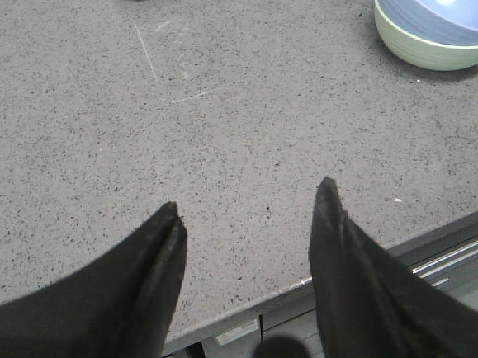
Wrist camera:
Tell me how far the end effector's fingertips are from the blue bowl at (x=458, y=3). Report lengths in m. 0.404 m
